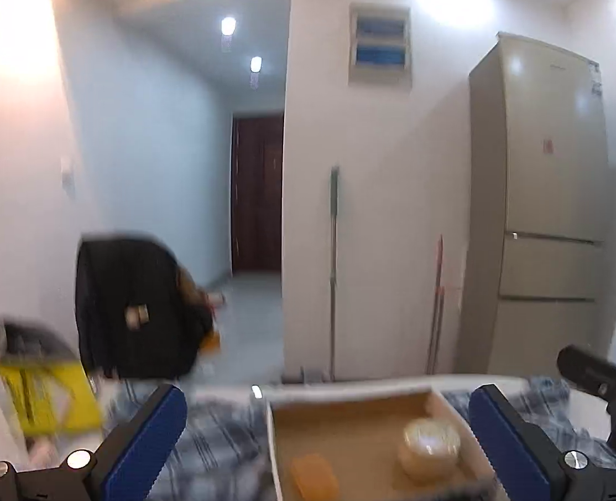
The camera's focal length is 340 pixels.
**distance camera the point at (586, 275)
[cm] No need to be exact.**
106 centimetres

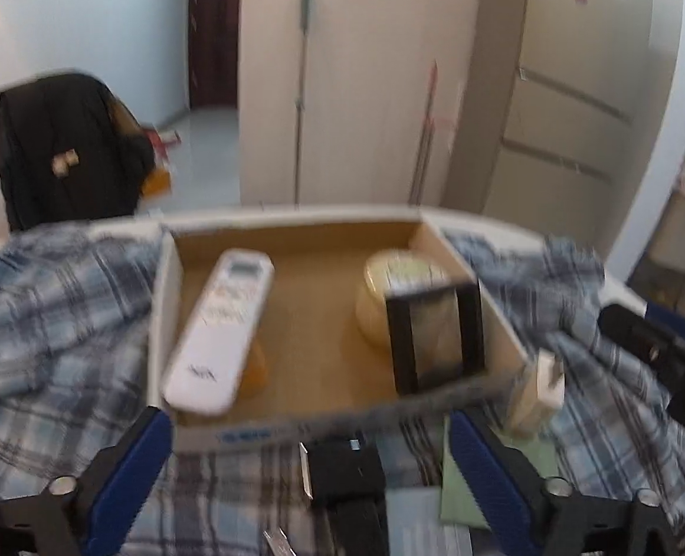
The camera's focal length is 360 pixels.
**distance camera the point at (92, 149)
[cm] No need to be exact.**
99 centimetres

